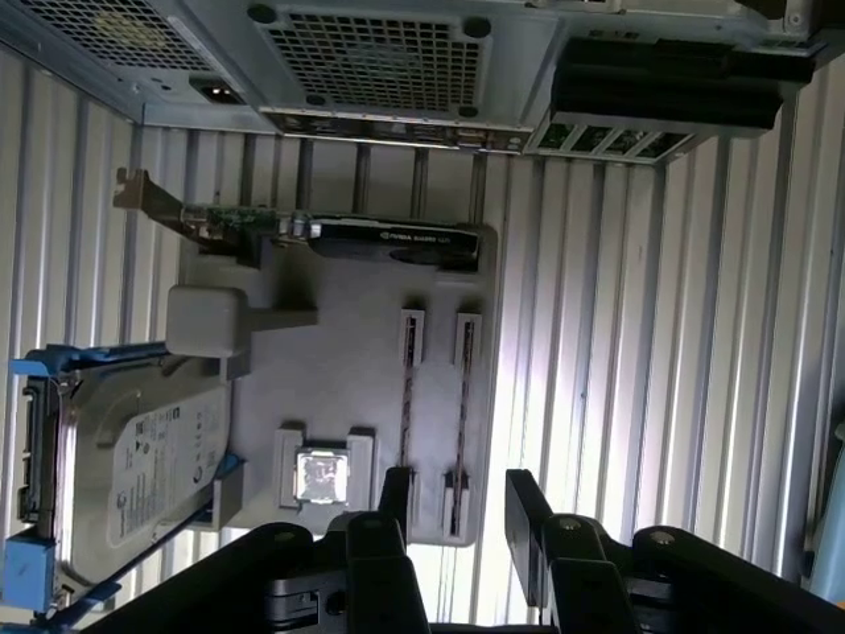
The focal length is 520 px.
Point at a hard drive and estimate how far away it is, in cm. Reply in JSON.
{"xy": [127, 436], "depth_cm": 24.1}
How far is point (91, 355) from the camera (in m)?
0.218
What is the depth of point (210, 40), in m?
0.221
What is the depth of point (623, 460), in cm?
35.1
